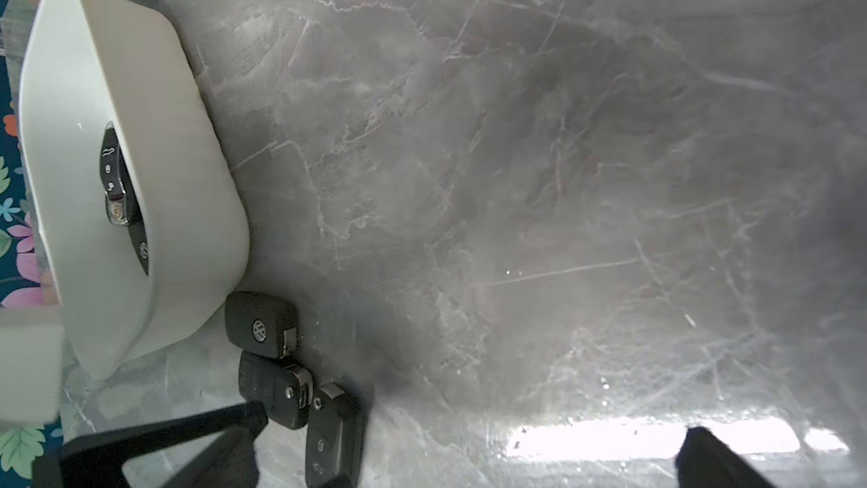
What's the distance from the claw tips to the black three-button fob at (260, 317)? Measure in inches. Round it. Don't use digits.

Eight inches.

Are my fingertips within 4 inches of the black car key at (337, 419)?

Nope.

